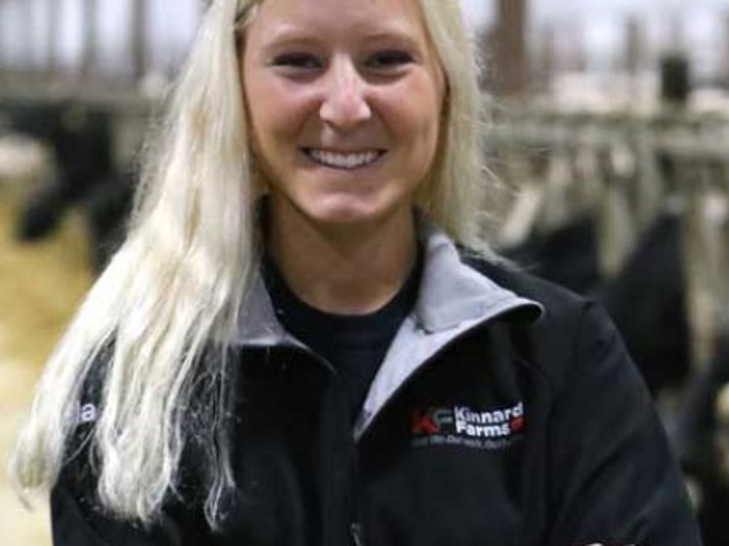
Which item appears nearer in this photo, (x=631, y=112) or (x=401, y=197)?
(x=401, y=197)

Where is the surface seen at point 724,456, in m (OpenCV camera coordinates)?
(0.75, 0.38, 4.72)

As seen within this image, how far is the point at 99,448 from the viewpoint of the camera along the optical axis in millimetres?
1942

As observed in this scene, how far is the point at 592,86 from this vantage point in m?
14.5

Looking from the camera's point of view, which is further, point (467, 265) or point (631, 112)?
point (631, 112)

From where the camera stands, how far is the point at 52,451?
197 cm

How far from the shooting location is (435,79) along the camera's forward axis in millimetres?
2033

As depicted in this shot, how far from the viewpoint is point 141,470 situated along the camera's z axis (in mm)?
1904

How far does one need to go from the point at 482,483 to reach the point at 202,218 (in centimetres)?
34

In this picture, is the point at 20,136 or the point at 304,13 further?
the point at 20,136

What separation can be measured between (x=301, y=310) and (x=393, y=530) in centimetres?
22

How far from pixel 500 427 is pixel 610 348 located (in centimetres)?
16

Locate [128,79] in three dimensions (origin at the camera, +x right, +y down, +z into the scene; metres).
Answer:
(-2.21, -1.81, 21.23)

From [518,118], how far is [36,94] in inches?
610

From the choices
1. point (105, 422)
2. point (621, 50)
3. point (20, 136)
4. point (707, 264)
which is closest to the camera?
point (105, 422)

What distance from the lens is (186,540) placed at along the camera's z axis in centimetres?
196

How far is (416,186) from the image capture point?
208 cm

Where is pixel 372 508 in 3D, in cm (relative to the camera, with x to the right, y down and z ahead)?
(1, 20, 195)

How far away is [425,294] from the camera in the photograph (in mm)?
2018

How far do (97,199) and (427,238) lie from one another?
12.6 metres

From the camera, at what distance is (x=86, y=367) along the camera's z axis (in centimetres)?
201

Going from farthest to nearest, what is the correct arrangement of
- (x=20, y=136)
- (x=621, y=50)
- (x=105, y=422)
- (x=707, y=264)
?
(x=20, y=136) → (x=621, y=50) → (x=707, y=264) → (x=105, y=422)

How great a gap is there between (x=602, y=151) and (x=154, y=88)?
8.18 m
